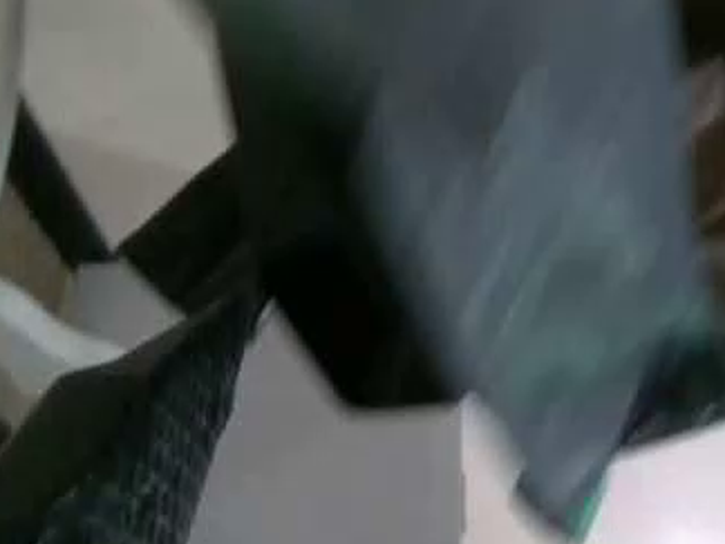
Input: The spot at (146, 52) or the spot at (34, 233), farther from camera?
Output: The spot at (34, 233).
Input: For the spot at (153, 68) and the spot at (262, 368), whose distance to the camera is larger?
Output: The spot at (262, 368).
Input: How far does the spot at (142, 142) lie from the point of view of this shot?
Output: Roughly 685 mm.
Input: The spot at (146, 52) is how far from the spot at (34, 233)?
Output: Roughly 260 mm.
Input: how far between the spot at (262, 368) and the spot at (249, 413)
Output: Roughly 36 mm.
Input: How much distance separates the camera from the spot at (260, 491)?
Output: Roughly 682 mm.
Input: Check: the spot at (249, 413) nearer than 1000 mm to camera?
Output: Yes.
